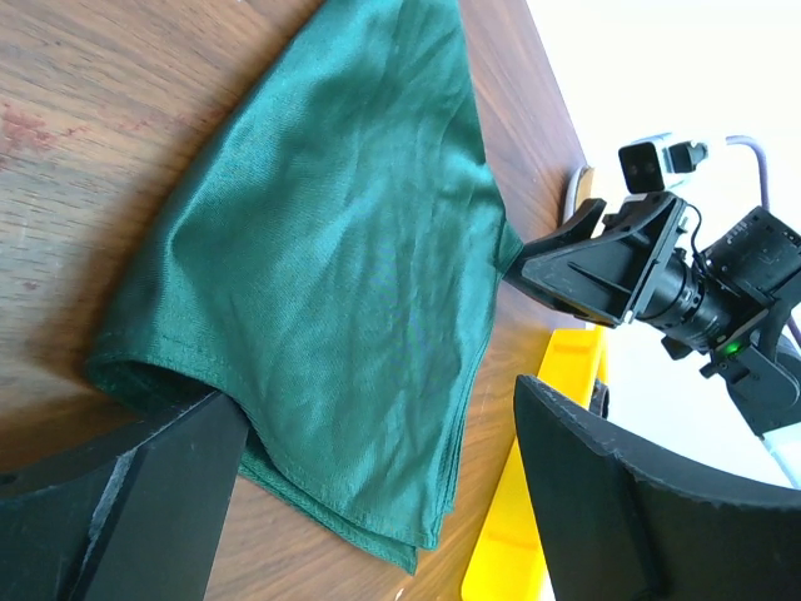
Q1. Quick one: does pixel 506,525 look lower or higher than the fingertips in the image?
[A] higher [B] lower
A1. [B]

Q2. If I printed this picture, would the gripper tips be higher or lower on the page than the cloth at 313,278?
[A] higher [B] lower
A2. [B]

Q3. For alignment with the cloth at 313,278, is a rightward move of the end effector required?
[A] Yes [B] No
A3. [B]

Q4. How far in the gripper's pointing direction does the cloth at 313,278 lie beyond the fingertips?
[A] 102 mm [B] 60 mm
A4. [B]

